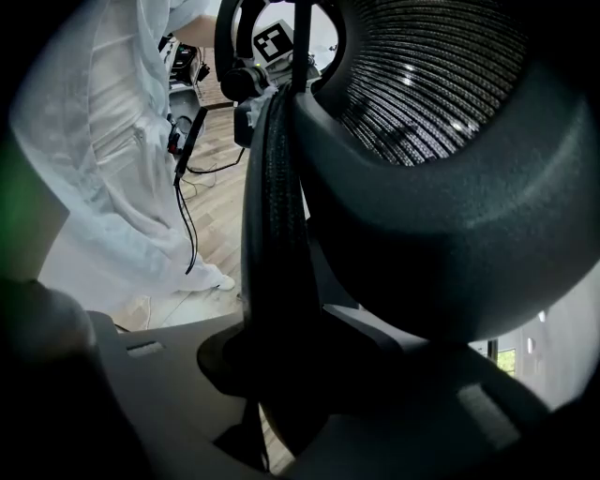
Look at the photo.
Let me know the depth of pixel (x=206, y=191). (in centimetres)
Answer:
110.2 cm.
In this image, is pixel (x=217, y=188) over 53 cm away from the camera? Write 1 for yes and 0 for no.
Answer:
1
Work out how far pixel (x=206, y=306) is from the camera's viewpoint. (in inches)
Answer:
30.2 in.
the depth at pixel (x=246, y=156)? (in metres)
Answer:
1.486 m.
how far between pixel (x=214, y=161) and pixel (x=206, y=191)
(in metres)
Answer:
0.452 m.
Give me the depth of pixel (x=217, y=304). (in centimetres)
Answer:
80.1 cm.
